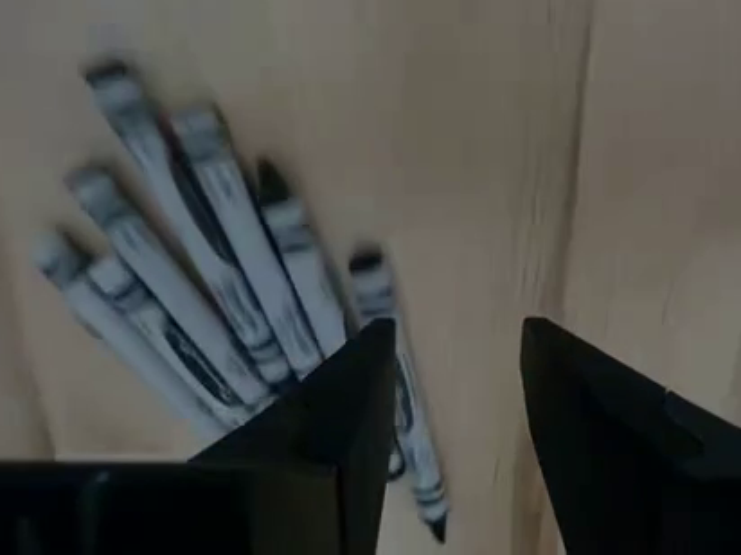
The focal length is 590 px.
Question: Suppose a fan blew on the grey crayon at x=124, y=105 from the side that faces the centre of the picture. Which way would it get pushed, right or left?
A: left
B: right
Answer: A

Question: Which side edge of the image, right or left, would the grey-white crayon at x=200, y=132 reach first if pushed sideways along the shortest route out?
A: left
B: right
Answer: A

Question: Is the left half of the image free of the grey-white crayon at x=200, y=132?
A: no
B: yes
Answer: A

